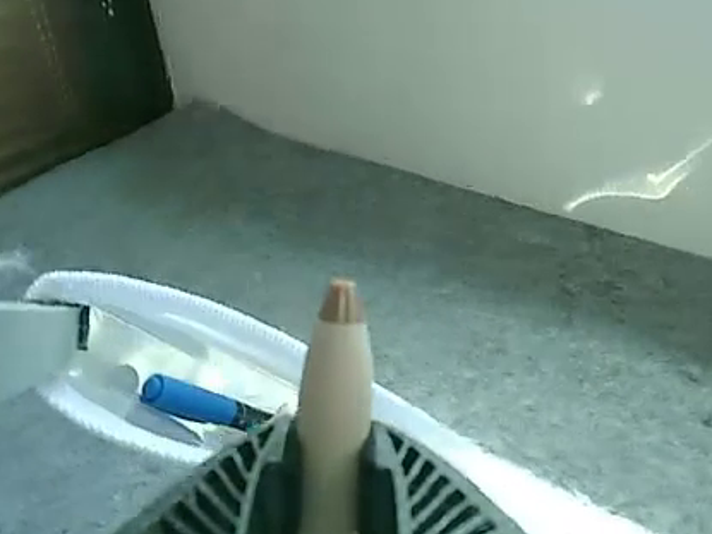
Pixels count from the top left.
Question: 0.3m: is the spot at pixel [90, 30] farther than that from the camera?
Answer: Yes

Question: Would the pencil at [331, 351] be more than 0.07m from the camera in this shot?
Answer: Yes

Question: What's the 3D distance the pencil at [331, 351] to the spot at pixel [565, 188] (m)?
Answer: 0.470

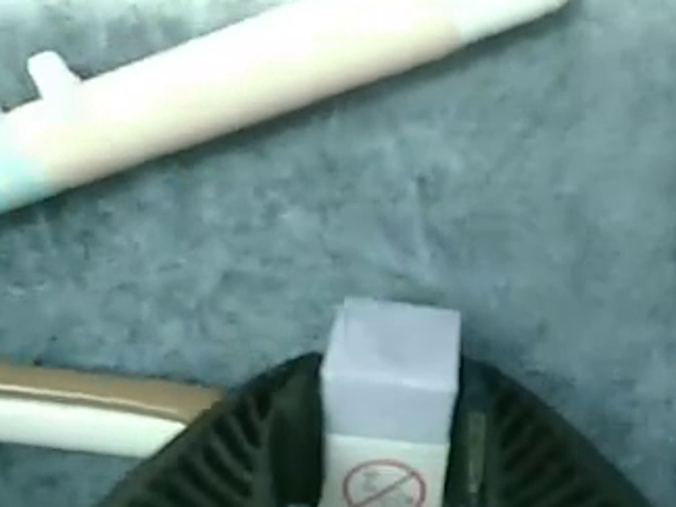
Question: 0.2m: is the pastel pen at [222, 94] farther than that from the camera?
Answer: No

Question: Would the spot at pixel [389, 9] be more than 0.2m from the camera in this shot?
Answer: No

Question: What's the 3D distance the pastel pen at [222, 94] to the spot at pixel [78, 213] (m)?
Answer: 0.033

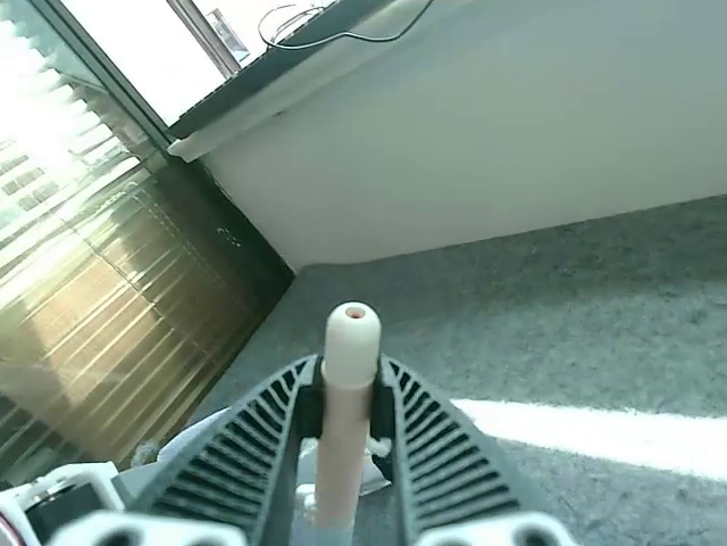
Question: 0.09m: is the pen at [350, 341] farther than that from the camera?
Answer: Yes

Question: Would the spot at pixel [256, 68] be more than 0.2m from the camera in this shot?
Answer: Yes

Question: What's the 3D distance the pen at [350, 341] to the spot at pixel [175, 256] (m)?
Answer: 0.701

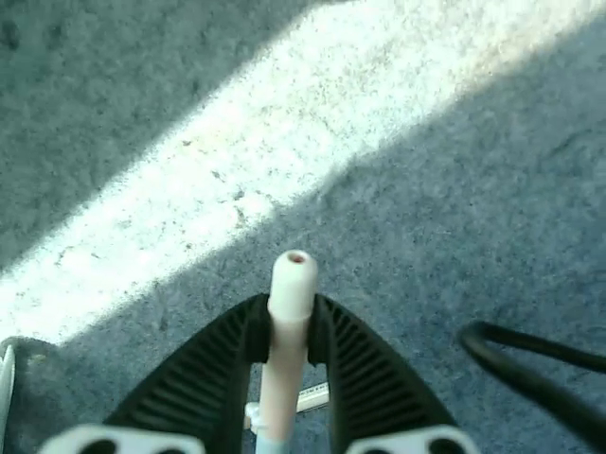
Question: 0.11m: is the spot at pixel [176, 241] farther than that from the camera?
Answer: Yes

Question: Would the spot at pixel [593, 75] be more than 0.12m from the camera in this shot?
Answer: Yes

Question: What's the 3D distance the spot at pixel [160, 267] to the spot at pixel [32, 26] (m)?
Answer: 0.135

